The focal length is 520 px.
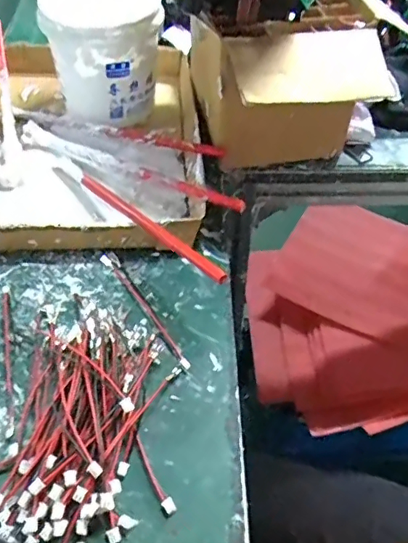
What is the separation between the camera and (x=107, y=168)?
542 millimetres

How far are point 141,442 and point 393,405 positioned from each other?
25.76 inches

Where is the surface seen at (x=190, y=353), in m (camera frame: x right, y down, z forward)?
(-0.011, 0.066, 0.415)

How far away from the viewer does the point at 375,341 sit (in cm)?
93.5

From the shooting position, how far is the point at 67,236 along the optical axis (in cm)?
46.5

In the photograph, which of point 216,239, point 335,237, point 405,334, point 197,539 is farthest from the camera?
point 335,237

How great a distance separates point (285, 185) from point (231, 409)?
287mm

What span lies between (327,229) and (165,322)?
28.31 inches

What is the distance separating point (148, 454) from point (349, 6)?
1.506 ft

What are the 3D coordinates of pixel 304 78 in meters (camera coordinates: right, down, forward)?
(0.086, -0.166, 0.452)

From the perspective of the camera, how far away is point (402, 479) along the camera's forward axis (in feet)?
3.748

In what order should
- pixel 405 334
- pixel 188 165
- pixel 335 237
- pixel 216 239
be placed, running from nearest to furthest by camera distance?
pixel 216 239 < pixel 188 165 < pixel 405 334 < pixel 335 237

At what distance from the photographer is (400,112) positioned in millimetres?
600

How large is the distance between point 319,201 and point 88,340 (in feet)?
1.108

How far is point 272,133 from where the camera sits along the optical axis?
0.547 m

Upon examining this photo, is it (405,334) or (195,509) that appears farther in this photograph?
(405,334)

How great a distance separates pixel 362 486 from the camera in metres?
0.554

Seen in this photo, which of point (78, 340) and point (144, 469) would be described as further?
point (78, 340)

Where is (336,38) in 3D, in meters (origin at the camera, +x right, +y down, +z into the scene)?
(0.117, -0.205, 0.465)

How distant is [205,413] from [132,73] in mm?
369

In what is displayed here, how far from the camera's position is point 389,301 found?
0.980 m

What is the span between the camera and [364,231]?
108.5cm

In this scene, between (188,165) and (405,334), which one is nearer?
(188,165)
